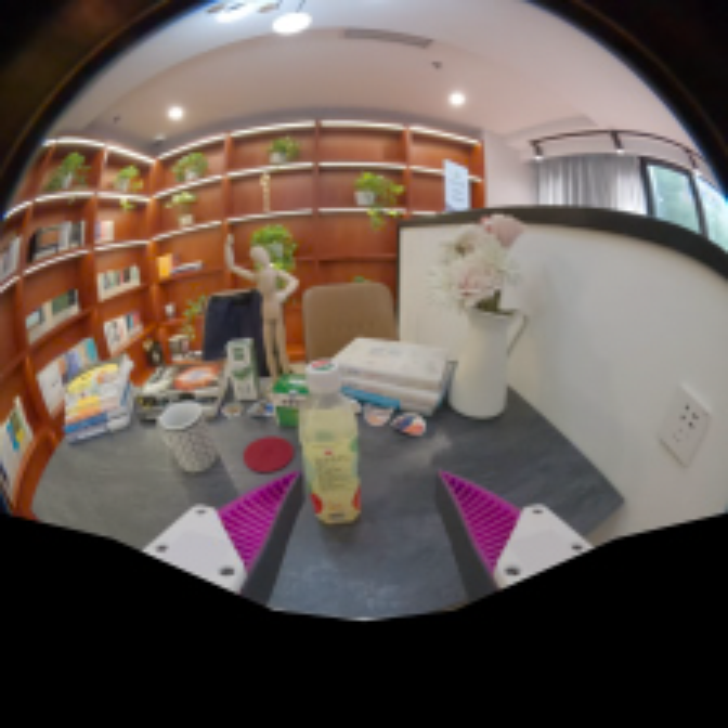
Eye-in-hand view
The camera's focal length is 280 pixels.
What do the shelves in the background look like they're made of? They look like they're made of wood.
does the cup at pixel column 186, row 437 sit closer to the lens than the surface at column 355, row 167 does yes
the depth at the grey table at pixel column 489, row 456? 44.2 centimeters
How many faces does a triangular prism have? A triangular prism has five faces.
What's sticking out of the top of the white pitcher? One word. Flowers
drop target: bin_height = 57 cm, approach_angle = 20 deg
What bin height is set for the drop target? The bin height is set to 57 cm.
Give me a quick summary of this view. A gripper with purple-ribbed fingers faces a dark tabletop holding a drink bottle, books, a patterned cup, a posed figure and a vase of flowers, with wooden bookshelves behind.
